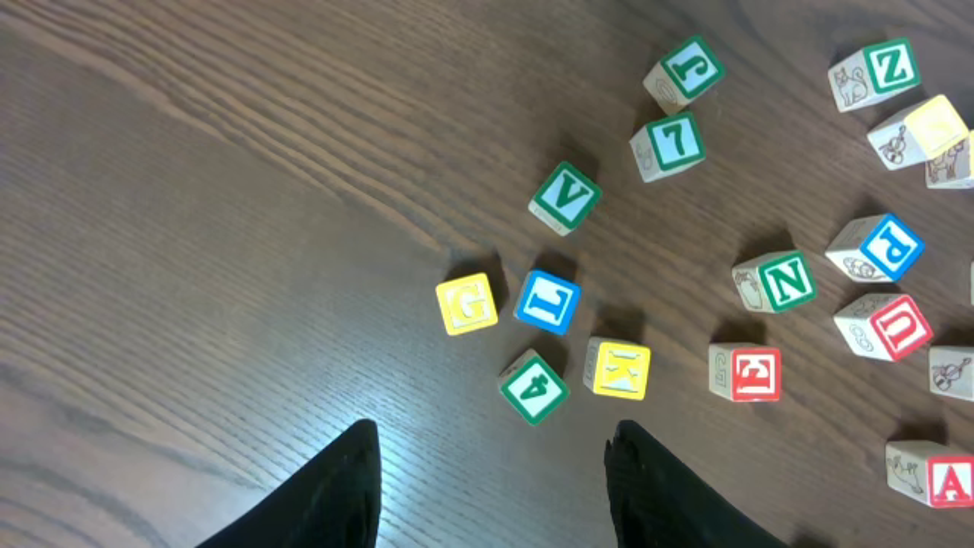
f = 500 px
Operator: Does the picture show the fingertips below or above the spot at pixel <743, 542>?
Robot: Above.
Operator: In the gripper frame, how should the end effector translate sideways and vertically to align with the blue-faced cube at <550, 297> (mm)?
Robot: right 34, then down 65
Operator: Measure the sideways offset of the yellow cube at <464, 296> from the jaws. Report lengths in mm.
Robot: left 14
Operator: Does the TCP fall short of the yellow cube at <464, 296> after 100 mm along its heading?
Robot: Yes.
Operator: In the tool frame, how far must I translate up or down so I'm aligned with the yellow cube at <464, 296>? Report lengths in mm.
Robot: down 63
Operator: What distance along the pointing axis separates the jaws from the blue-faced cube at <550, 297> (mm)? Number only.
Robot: 178
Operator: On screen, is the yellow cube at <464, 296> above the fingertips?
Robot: Yes.
